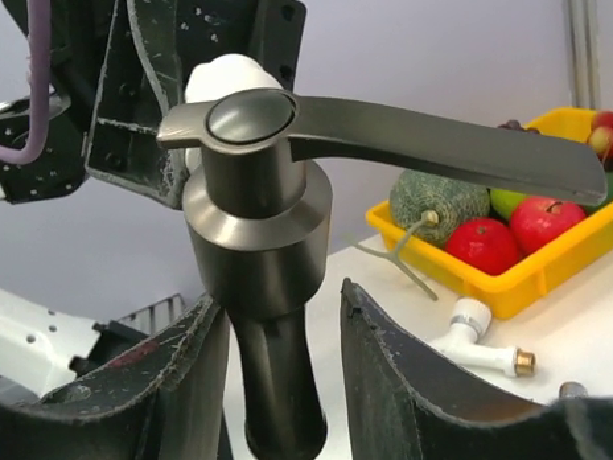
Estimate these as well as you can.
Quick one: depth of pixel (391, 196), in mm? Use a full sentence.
The camera is separated from pixel (391, 196) by 644 millimeters.

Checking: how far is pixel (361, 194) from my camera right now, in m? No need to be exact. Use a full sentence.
Pixel (361, 194) sits 0.80 meters from the camera.

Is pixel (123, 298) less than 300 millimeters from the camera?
No

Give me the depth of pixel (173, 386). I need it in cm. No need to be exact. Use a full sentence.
The estimated depth of pixel (173, 386) from the camera is 8 centimeters.

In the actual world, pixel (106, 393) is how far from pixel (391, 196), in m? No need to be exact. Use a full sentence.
The 3D distance between pixel (106, 393) and pixel (391, 196) comes to 0.59 meters.

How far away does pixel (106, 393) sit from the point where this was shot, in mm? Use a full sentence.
From the lens, pixel (106, 393) is about 74 millimeters away.

